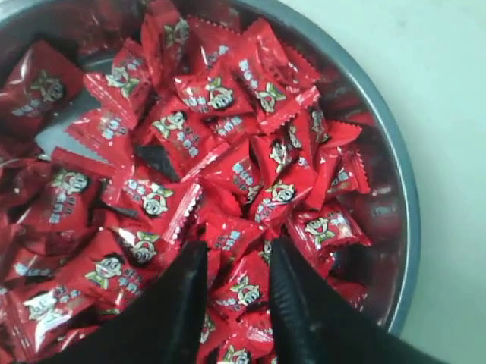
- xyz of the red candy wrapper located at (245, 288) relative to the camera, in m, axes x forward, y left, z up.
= (0.184, -0.002, -0.060)
